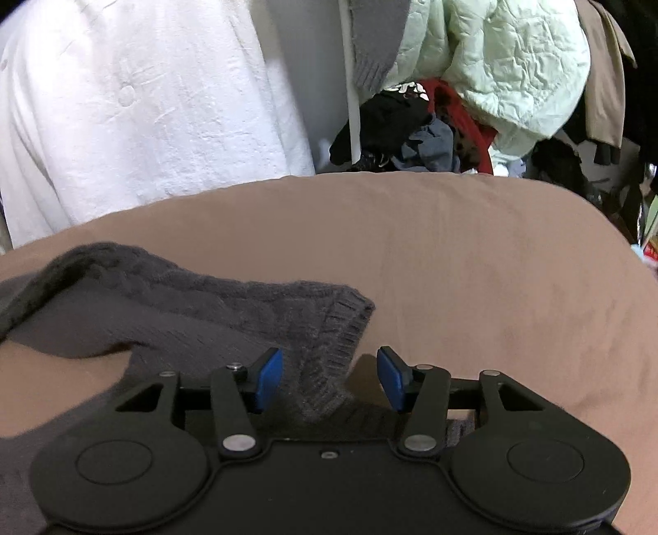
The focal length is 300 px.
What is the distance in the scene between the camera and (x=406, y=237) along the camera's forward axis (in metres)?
0.245

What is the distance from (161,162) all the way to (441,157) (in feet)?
1.784

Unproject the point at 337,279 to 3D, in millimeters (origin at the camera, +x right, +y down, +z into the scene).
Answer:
(8, -9, 218)

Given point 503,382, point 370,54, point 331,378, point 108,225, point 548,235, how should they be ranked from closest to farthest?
point 503,382
point 331,378
point 548,235
point 108,225
point 370,54

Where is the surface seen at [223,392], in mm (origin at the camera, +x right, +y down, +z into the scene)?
(-31, 30, 83)

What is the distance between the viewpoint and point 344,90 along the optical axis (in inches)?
21.99

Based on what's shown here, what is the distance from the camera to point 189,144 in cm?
43.7

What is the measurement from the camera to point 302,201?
0.298 meters

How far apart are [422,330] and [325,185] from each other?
204mm

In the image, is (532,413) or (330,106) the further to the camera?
(330,106)

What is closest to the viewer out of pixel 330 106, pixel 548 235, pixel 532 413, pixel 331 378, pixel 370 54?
pixel 532 413

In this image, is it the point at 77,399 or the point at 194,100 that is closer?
the point at 77,399

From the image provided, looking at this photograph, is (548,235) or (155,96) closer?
(548,235)

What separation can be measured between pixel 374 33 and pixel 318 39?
13.0 cm

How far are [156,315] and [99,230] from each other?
26.6 centimetres

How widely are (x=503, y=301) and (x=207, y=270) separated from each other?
0.230 m

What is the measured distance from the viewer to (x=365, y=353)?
172mm

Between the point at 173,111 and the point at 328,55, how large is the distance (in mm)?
333

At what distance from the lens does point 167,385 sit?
3.28 inches

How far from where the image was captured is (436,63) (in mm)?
501

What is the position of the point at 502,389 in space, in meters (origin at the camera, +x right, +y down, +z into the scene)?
(0.057, 0.031, 0.083)

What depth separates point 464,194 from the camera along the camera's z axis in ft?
0.942

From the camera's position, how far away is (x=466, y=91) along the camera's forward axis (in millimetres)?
529
